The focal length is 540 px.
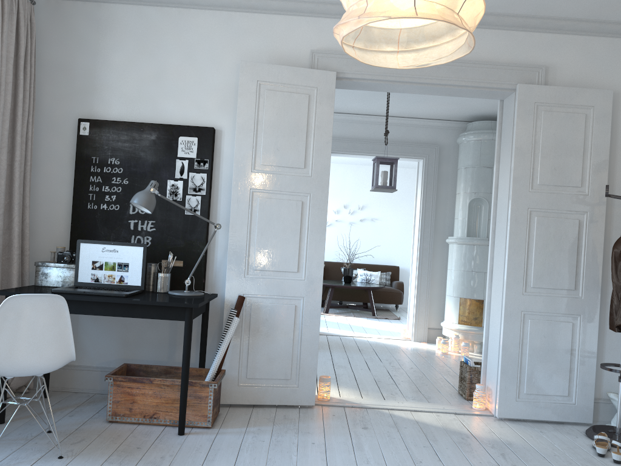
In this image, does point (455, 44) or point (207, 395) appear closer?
point (455, 44)

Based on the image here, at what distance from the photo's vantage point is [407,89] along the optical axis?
3.93 meters

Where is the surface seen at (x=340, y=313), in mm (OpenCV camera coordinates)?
(513, 1204, 9188)

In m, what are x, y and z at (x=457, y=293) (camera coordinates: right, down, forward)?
(1.74, 0.60, 6.36)

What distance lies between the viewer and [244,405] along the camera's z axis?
3.71 meters

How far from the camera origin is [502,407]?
12.2 feet

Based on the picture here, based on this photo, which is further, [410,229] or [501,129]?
[410,229]

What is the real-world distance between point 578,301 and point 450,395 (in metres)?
1.24

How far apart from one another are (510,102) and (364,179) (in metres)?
6.96

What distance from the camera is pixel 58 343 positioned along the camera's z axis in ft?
8.62

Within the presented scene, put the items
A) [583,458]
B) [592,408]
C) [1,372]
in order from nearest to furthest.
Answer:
[1,372], [583,458], [592,408]

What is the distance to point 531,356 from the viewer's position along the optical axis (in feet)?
12.3

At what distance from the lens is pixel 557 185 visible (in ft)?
12.3

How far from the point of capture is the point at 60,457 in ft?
8.71

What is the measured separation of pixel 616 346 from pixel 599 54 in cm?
208

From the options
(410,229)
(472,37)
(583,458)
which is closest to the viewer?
(472,37)

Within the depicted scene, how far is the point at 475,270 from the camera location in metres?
6.25

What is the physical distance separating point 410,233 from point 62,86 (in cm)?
804

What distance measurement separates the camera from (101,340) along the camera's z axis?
3.80 meters

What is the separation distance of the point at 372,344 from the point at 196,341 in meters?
3.03

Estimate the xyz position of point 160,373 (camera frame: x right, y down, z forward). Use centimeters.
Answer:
(-98, 85, 350)

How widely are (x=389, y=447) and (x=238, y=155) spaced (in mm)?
2078

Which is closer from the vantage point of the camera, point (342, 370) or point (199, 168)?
point (199, 168)
